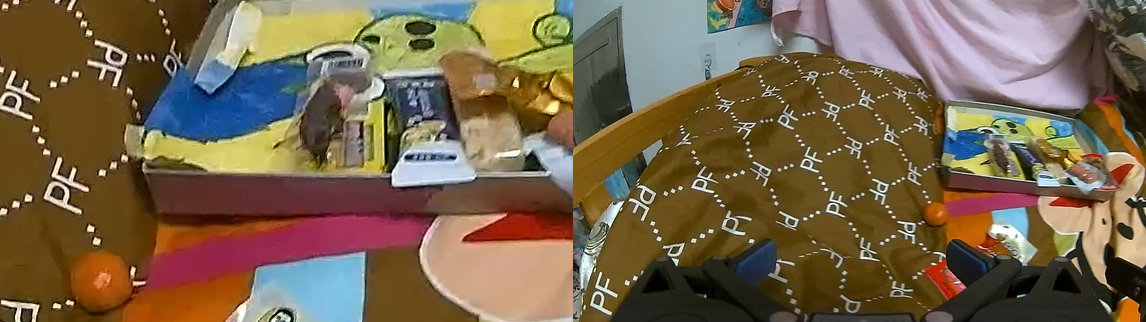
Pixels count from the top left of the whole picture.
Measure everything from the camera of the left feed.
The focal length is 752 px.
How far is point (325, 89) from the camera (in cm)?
51.5
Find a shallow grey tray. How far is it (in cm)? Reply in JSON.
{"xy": [298, 192], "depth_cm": 43.8}
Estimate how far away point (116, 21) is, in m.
0.539
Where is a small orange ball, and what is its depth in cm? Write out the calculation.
Location: (99, 280)
Endpoints: (95, 251), (106, 312)
Apparent size = √((106 - 95)² + (312 - 251)²) = 62 px
Actual size ≈ 3.6 cm
Distance from the camera = focal length × actual size / apparent size = 752 × 3.6 / 62 = 43.7 cm
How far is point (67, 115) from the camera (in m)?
0.488
